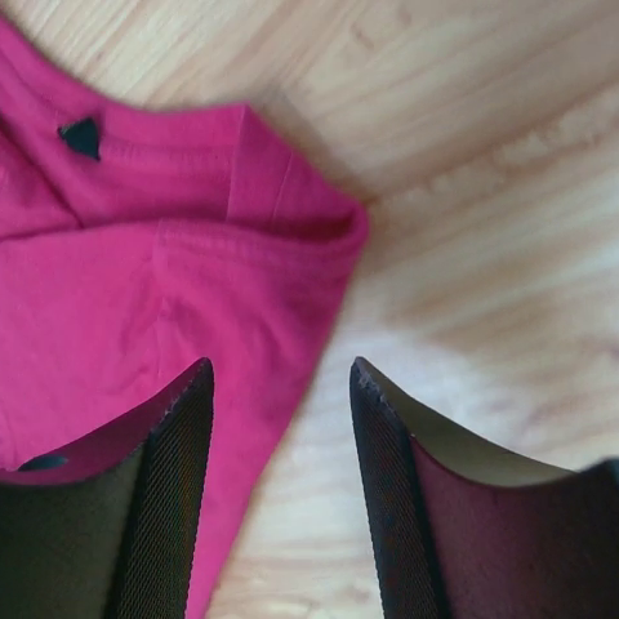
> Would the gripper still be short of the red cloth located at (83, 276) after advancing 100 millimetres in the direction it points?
no
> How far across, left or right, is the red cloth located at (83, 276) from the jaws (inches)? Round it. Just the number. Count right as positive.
-3
